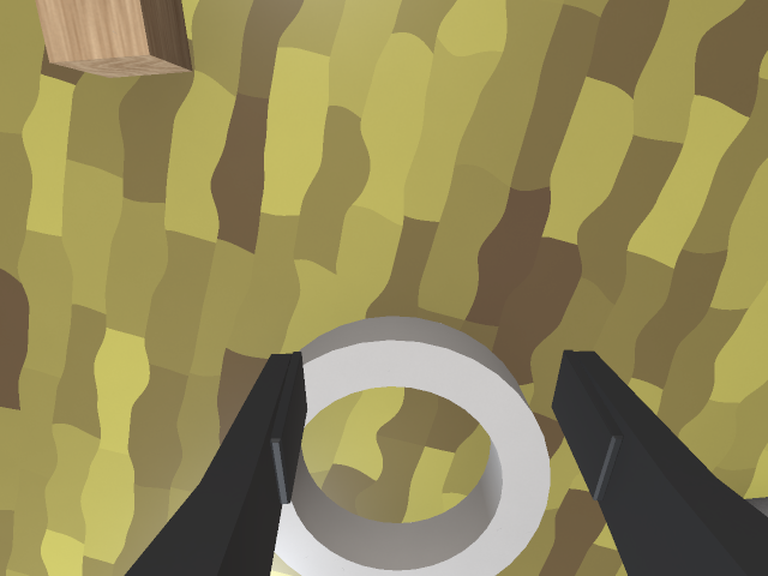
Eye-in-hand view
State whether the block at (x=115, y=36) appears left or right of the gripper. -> left
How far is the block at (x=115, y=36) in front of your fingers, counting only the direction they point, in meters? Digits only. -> 0.056
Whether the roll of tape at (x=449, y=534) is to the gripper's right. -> yep
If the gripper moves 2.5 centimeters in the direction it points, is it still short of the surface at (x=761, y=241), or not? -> yep
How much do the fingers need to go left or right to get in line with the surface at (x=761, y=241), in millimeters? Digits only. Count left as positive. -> -120
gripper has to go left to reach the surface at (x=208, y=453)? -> yep
